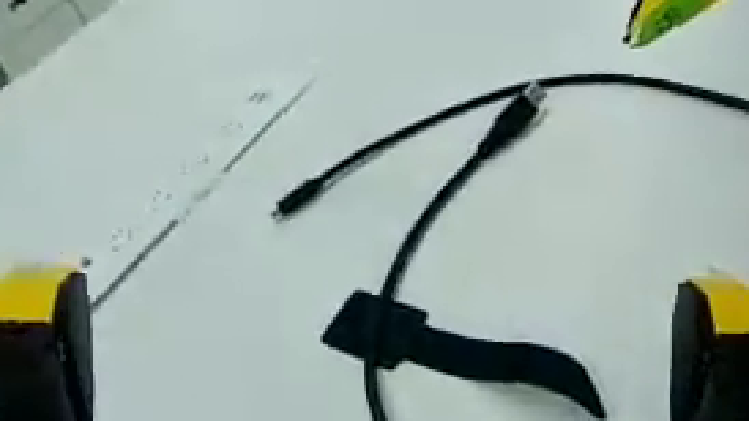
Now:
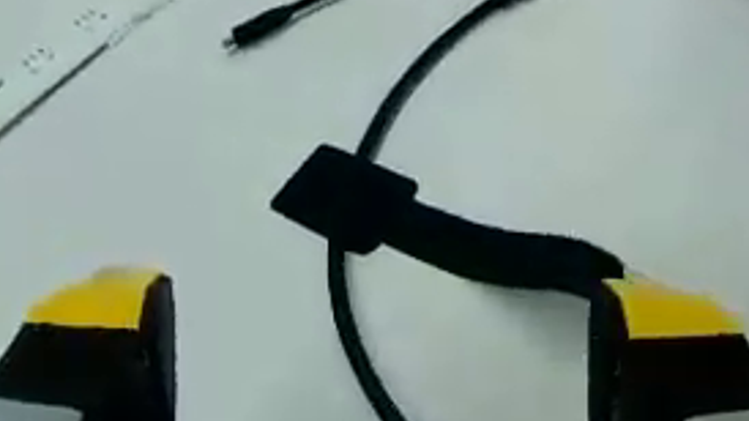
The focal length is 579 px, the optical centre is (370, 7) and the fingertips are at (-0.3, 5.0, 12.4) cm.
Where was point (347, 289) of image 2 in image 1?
[381, 399]
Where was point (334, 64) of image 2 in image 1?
[358, 225]
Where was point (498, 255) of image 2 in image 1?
[490, 362]
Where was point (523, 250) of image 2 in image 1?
[508, 356]
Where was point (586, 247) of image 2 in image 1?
[552, 352]
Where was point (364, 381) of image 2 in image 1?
out of view
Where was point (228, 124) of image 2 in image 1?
[279, 281]
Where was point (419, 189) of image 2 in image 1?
[429, 317]
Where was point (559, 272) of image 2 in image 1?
[535, 371]
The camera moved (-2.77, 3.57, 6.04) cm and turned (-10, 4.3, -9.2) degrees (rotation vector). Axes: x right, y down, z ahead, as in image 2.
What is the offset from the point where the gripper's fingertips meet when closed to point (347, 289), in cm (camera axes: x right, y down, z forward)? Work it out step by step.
Same point in image 1: (381, 399)
Lens distortion: too large to triangulate
Depth by eye ~ 16.7 cm
Right of the camera ~ -0.7 cm
Down from the camera ~ 8.9 cm
Offset = (right, down, depth) - fingertips = (-0.7, 8.9, 16.7) - (-0.3, 5.0, 12.4) = (-0.4, 3.9, 4.3) cm
Would closing now pinch that exact spot? no
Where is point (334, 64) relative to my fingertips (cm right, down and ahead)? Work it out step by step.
Same point in image 1: (358, 225)
Lens distortion: too large to triangulate
Depth by eye ~ 26.1 cm
Right of the camera = (x - centre x) * depth / focal length = (334 - 370) * 26.1 / 579 = -1.6 cm
Down from the camera = (y - centre y) * depth / focal length = (64 - 7) * 26.1 / 579 = 2.6 cm
Offset = (right, down, depth) - fingertips = (-1.6, 2.6, 26.1) - (-0.3, 5.0, 12.4) = (-1.3, -2.4, 13.7) cm
Would closing now pinch that exact spot? no
